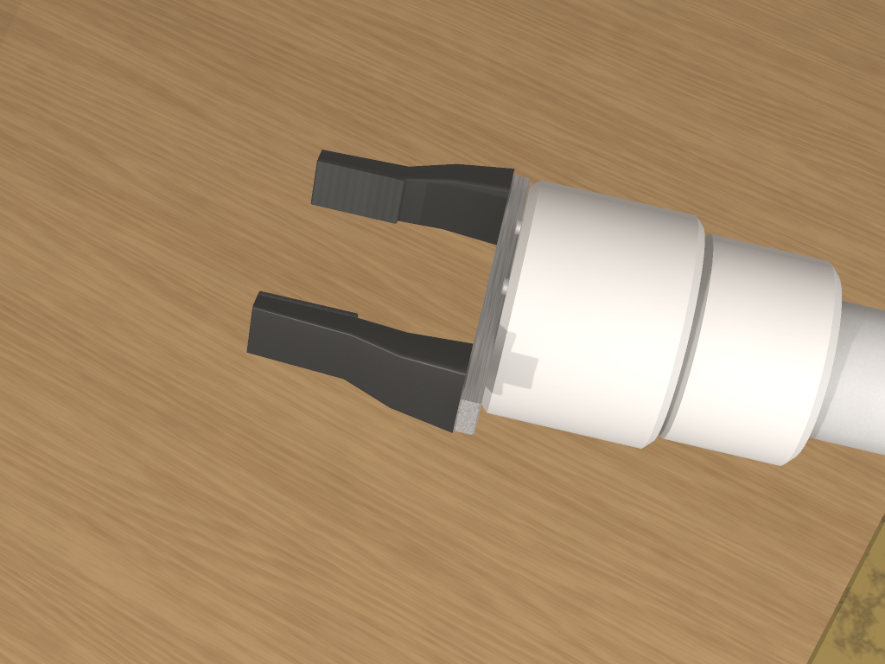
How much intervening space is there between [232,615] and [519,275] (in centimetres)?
125.9

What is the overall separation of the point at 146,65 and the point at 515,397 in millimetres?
1726

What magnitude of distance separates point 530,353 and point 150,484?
1336 mm

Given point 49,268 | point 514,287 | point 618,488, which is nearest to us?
point 514,287

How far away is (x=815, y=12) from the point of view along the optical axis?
2.208m

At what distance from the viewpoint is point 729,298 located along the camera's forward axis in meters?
0.471

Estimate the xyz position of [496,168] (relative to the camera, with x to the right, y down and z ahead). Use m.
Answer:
(0.018, -0.054, 0.541)

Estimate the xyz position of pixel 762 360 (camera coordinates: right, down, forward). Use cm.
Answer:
(9.1, 0.8, 46.8)

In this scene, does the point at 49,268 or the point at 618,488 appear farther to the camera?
the point at 49,268

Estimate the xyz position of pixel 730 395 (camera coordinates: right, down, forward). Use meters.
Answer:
(0.083, 0.018, 0.472)

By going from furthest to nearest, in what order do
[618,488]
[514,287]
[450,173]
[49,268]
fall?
[49,268] > [618,488] > [450,173] > [514,287]

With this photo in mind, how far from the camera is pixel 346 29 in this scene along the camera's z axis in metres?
2.166

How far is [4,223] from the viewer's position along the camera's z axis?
77.07 inches

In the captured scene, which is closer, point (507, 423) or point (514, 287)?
point (514, 287)

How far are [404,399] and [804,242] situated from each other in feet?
5.190

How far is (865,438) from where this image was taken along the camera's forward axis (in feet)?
1.598

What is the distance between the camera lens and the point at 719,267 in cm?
47.6

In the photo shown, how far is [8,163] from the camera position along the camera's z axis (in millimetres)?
2013

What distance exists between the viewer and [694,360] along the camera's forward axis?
47.0 cm

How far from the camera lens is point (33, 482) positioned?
1.750m

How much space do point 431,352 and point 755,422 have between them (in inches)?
3.88

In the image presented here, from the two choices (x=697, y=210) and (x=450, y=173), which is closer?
(x=450, y=173)

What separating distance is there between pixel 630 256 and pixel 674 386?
39 mm
